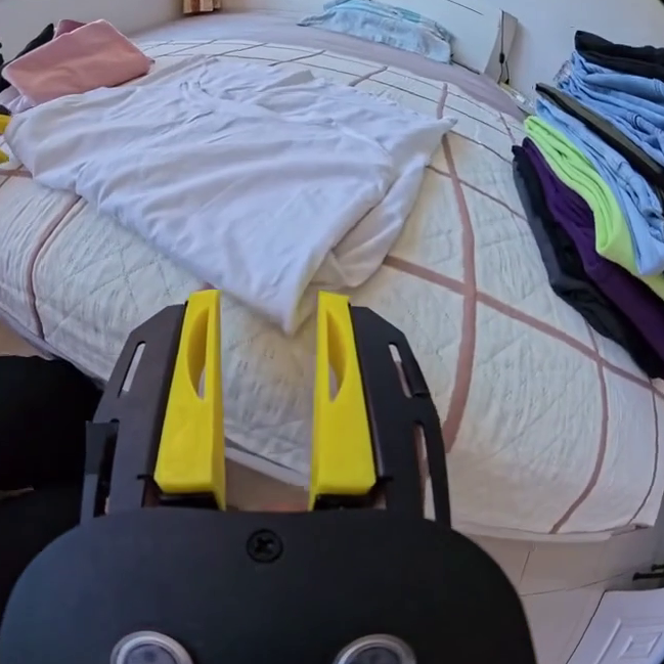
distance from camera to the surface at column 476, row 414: 18.4 centimeters
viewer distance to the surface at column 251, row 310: 16.9 centimeters
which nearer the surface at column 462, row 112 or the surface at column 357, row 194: the surface at column 357, row 194
